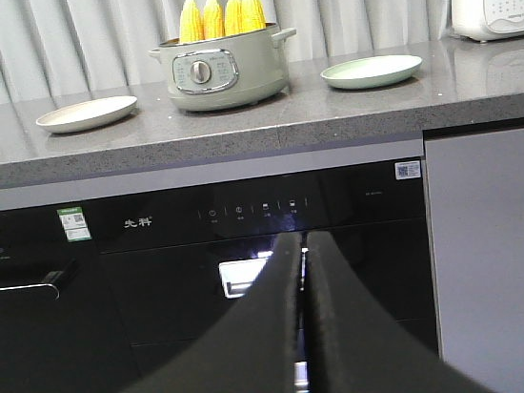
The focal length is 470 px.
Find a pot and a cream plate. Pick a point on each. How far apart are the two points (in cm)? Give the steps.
Pot: at (233, 71), depth: about 83.8 cm
Cream plate: at (79, 121), depth: about 89.4 cm
Difference in the image plane: about 31.1 cm
Depth difference = 89.4 - 83.8 = 5.6 cm
Total distance = sqrt(difference in the image plane^2 + depth difference^2) = sqrt(31.1^2 + 5.6^2) = 31.6 cm
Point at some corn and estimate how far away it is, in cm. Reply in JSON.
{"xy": [252, 16], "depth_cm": 95.6}
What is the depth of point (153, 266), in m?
0.867
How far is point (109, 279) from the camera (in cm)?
88.1
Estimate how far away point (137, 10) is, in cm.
132.8
